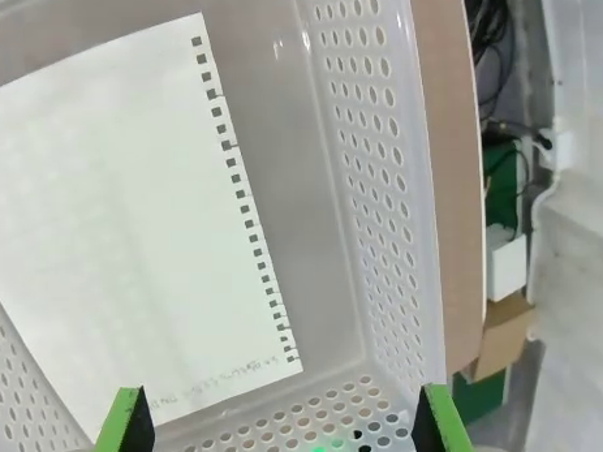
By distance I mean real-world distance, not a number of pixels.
distance between the point at <250, 206> and the point at <244, 373>: 10.3 cm
the paper at <100, 227> observed depth: 21.3 cm
pixel of the basket: <384, 134>
range to the point at <578, 43>: 111.1 cm
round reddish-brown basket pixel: can't see any round reddish-brown basket
